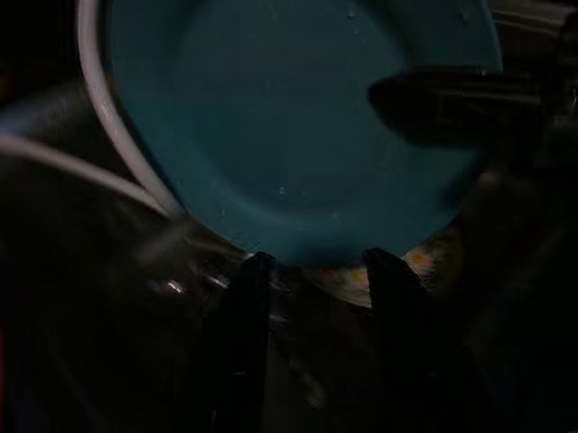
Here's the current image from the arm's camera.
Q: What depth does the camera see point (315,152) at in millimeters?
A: Somewhere near 210mm.
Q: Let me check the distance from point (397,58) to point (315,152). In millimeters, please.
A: Somewhere around 65mm.
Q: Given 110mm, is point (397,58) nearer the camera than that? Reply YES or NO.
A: NO
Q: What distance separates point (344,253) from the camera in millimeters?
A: Point (344,253) sits about 215mm away.
